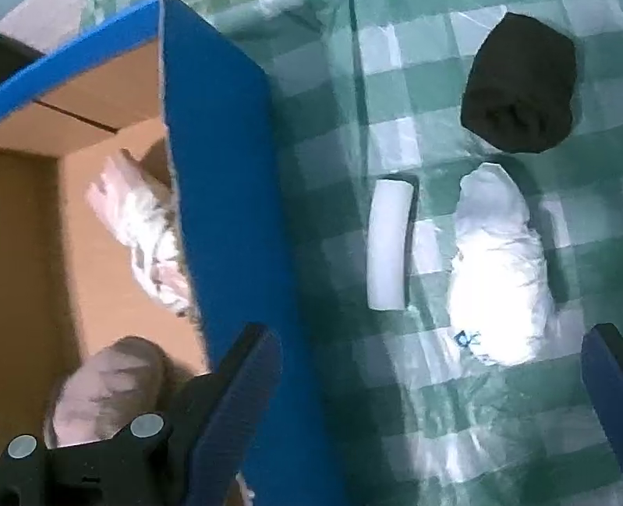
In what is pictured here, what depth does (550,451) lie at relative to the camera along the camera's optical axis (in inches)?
8.95

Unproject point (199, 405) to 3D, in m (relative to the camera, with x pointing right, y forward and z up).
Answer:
(-0.023, 0.089, -0.030)

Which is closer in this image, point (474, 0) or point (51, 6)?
point (474, 0)

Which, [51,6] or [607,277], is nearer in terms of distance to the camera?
[607,277]

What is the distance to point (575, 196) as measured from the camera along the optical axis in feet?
0.734

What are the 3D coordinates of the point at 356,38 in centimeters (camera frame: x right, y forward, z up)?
(2.3, 26.4, 12.7)

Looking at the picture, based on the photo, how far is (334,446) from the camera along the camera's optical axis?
0.865ft

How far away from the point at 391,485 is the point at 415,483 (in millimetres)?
14

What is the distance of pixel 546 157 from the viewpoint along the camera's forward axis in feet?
0.751

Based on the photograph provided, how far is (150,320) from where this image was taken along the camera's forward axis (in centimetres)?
31.3

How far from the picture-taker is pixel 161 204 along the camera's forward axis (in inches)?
10.42

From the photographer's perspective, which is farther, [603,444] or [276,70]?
[276,70]

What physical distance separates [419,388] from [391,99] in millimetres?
163

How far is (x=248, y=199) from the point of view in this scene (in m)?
0.232

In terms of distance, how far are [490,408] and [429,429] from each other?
0.117 ft

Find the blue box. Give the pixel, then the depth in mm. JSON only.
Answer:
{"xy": [245, 268], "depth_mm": 213}

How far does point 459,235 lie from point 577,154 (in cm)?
8.5

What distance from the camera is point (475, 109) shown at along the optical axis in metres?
0.207
